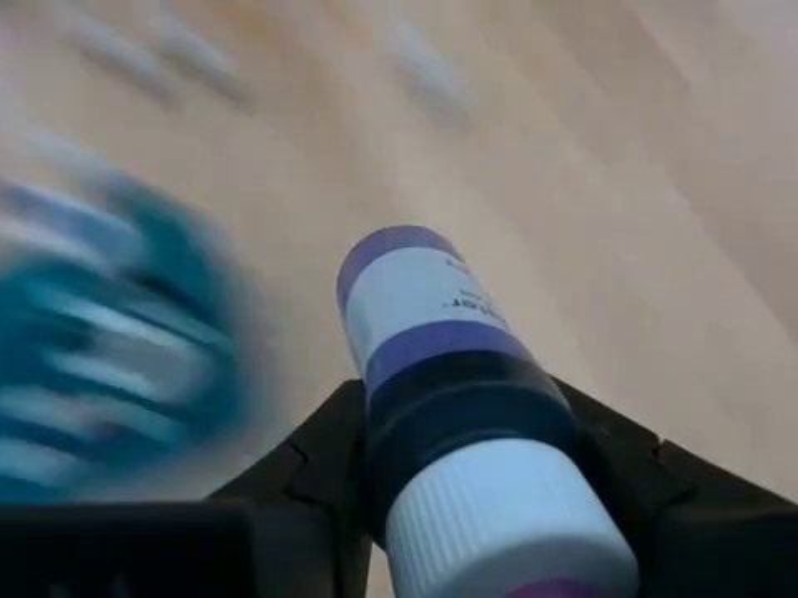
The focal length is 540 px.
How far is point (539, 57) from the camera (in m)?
0.35
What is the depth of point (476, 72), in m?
0.35
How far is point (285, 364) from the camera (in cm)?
29.8
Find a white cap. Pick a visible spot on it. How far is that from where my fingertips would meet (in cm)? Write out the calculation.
Where the fingertips would meet: at (454, 393), depth ≈ 10.9 cm
White cap: at (501, 524), depth ≈ 6.0 cm
Forward = object depth - fingertip depth = 6.0 - 10.9 = -4.9 cm
Right of the fingertips ≈ 0.1 cm
Down from the fingertips ≈ 0.6 cm
Total distance = sqrt(forward^2 + right^2 + down^2) = sqrt((-4.9)^2 + 0.1^2 + 0.6^2) = 4.9 cm
